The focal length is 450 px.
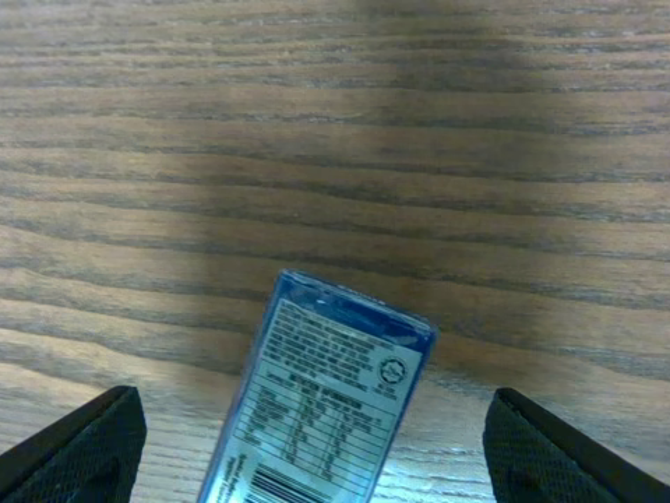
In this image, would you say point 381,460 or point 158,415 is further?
point 158,415

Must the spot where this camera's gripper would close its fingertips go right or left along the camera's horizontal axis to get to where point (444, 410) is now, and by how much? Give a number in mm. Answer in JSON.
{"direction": "right", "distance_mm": 35}

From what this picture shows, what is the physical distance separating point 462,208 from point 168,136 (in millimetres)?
88

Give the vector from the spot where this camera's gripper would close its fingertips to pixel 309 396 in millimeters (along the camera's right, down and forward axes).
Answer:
(0, -1, 7)

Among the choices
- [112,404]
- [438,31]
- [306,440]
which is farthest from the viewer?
[438,31]

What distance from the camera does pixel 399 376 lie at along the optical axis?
100 mm

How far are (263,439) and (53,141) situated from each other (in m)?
0.11

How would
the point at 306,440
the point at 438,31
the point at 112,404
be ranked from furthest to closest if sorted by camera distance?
1. the point at 438,31
2. the point at 306,440
3. the point at 112,404

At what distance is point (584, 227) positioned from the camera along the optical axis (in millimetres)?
119

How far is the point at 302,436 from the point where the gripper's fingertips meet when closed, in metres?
0.01

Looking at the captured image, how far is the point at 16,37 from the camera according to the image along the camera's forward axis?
0.14 m

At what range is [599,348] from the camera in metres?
0.12

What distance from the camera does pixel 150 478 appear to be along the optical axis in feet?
0.43

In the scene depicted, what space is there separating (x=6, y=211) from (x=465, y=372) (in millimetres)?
148

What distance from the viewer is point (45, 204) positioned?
0.452ft

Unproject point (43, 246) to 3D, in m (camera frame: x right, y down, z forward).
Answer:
(-0.092, -0.002, 0.138)

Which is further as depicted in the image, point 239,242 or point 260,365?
point 239,242

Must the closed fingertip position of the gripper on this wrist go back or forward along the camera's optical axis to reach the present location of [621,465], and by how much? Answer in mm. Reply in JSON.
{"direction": "back", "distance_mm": 31}

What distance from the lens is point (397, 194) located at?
125 mm

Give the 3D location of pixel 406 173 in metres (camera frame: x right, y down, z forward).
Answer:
(0.019, -0.021, 0.125)

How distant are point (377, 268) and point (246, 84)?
6.5cm

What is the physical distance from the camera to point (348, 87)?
12.7cm

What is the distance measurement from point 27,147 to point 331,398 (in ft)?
0.41

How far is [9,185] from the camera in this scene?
0.458 feet

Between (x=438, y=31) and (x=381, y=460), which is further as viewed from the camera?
(x=438, y=31)

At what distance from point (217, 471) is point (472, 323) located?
0.07 metres

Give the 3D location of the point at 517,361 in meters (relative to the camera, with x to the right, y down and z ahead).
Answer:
(0.047, 0.029, 0.120)
